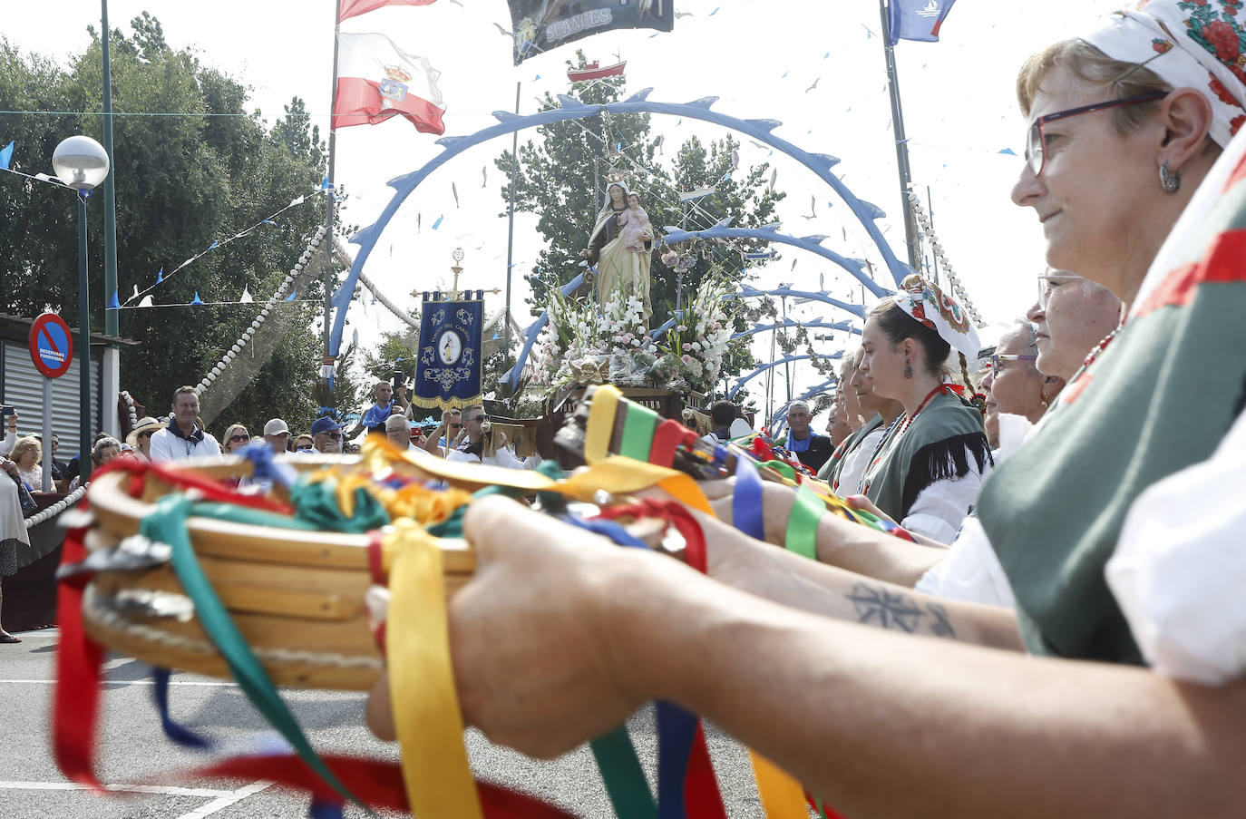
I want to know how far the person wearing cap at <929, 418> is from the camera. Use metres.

2.86

